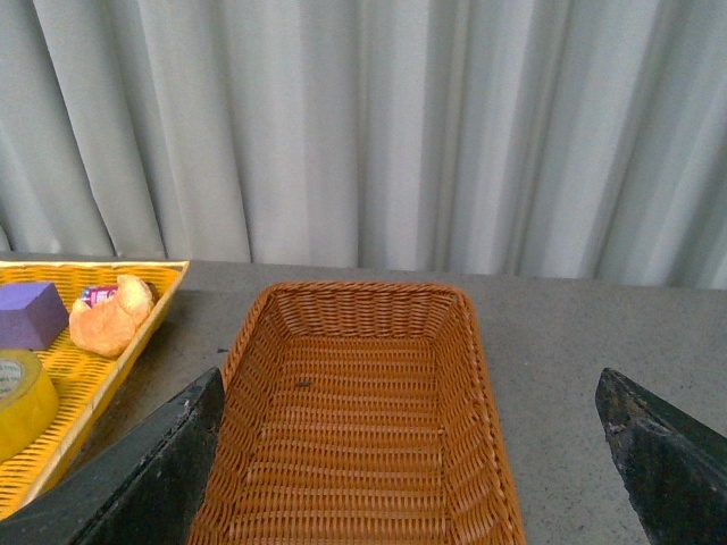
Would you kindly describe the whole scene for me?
An empty brown bin with ribbed sides sits on a dark grey surface, with a yellow bin holding several items to its left. Pale grey curtains hang across the background. Two dark, textured gripper fingers reach in from the left and right edges.
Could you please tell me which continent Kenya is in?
Kenya is in Africa.
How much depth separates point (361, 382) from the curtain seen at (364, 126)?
15.3 centimetres
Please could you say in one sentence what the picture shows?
The picture shows a robot gripper's view of an empty brown bin beside a yellow bin of assorted items, on a grey surface in front of pale curtains.
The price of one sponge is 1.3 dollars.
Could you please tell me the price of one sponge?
One sponge costs 1.3 dollars.
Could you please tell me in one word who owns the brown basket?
Unknown
